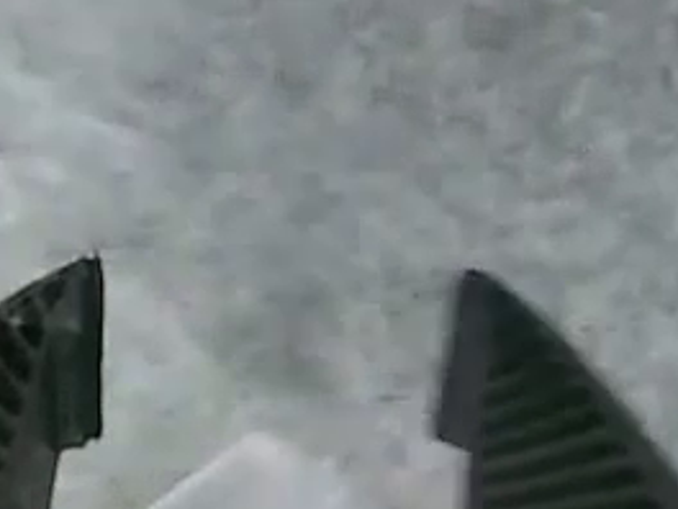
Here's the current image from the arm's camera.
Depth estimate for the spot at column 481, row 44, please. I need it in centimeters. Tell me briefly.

Roughly 14.7 cm.

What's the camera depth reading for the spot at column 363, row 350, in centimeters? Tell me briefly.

About 15.2 cm.

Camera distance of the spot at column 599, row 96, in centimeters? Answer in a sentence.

I'd estimate 15.0 cm.

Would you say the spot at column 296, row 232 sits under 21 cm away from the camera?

yes

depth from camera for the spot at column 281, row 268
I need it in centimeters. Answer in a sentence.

The depth is 14.9 cm.

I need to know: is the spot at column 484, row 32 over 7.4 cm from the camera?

yes

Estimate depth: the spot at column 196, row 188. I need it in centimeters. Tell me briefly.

Maybe 14.6 cm.

